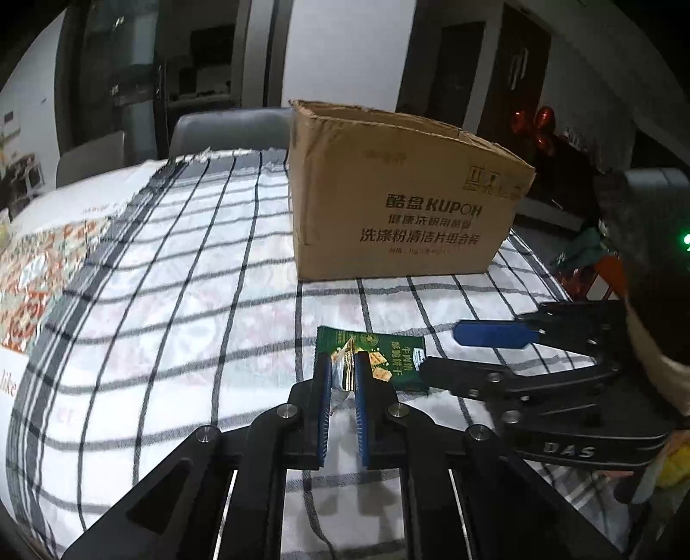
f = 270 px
Which object lies further away from the lens, point column 422, row 169 or point column 183, row 108?
A. point column 422, row 169 B. point column 183, row 108
B
Give the depth of point column 277, row 197 relative to the camera.
A. 264 millimeters B. 378 millimeters
B
between the open cardboard box near column 405, row 194 and the desk near column 182, row 275 which is further from camera
A. the open cardboard box B. the desk
B
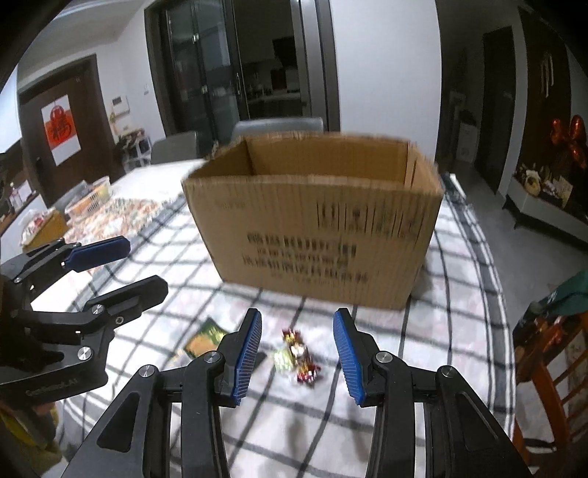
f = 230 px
Which object lies further away from the lens, point column 207, row 132 or the small red-and-gold wrapped candies near column 299, row 355?
A. the small red-and-gold wrapped candies near column 299, row 355 B. point column 207, row 132
B
Give the depth of point column 418, row 337 relative to the camera.
A. 295 millimeters B. 105 millimeters C. 148 millimeters D. 209 millimeters
D
between point column 353, row 102 and point column 309, row 168 which is further from camera
A. point column 353, row 102 B. point column 309, row 168
A
